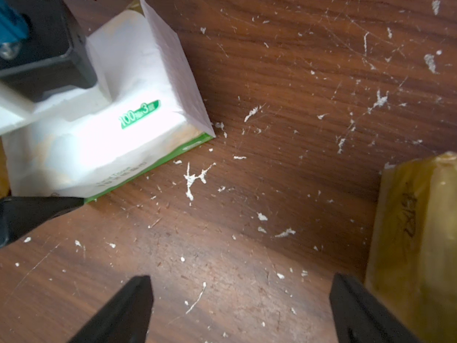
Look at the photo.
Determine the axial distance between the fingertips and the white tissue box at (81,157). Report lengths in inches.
about 2.9 in
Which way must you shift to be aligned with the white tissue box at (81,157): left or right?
left
